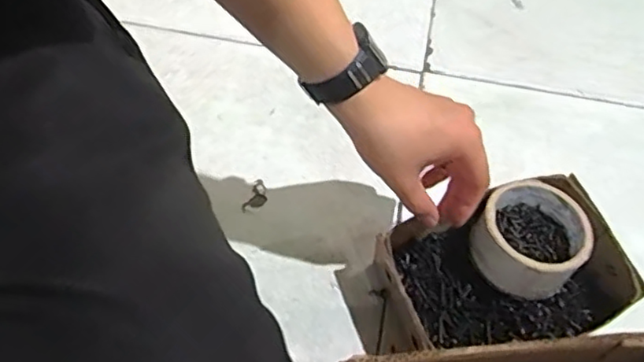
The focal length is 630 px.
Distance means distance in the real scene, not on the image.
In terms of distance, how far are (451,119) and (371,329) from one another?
198 millimetres

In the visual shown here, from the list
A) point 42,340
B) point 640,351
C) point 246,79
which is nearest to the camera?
point 42,340

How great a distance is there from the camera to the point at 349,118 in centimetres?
43.9

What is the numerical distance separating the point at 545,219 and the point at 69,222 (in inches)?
15.68

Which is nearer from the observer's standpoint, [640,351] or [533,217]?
[640,351]

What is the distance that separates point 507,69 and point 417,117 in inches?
11.79

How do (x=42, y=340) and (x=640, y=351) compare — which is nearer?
(x=42, y=340)

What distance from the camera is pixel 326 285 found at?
1.825ft

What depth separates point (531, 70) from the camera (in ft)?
2.263

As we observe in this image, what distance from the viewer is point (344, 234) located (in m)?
0.583

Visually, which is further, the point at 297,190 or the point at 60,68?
the point at 297,190

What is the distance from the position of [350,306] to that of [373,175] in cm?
13.2

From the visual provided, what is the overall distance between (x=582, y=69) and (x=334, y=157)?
301mm

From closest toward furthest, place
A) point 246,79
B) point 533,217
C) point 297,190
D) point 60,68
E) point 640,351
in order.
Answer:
point 60,68
point 640,351
point 533,217
point 297,190
point 246,79

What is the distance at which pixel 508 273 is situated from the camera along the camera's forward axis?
0.502m

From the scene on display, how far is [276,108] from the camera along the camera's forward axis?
2.166 ft

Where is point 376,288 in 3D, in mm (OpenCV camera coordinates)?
(49, 95, 556)

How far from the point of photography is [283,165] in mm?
619

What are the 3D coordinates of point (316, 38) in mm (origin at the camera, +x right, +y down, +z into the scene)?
(-3, -89, 392)

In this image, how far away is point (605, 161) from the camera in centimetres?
63.6

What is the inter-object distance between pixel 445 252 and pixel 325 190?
0.432 feet

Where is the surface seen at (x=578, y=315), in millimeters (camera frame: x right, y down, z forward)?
(213, 112, 521)

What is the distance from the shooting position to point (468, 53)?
0.699 m
